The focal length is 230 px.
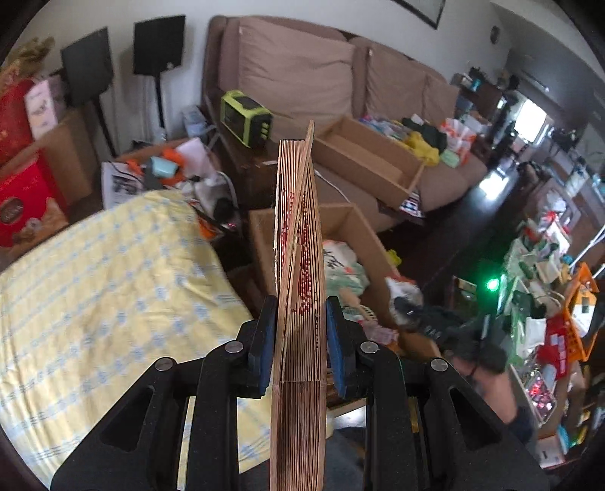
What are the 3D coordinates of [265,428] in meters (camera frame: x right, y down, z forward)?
(-0.032, 0.171, 0.164)

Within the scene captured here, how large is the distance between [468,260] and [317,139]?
125.6 cm

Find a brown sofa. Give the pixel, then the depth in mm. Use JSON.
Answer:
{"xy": [303, 76], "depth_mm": 706}

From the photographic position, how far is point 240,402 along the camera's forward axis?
0.579 feet

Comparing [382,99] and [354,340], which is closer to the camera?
[354,340]

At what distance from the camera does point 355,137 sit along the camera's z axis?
83.6 centimetres

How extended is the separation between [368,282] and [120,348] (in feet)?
1.512

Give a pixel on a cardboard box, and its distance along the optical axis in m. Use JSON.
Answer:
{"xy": [363, 234], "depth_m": 0.502}

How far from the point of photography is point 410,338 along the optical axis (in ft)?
1.248

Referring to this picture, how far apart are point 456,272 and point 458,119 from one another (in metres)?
1.582

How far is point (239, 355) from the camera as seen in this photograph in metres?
0.075

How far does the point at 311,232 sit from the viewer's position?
0.456 ft

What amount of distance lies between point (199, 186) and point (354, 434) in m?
0.724

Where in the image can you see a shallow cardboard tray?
(363,159)

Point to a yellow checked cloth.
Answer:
(95, 295)

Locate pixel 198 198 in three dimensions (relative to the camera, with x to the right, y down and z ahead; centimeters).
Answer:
(-28.7, -12.7, 60.4)

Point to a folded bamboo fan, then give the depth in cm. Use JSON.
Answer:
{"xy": [299, 264], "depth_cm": 12.9}

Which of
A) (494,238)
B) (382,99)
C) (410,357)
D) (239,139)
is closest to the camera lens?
(410,357)

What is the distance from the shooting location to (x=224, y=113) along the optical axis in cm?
49.3

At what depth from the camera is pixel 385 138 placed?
769 millimetres

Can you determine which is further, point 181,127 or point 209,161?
point 181,127

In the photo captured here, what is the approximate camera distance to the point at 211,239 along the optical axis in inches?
21.35
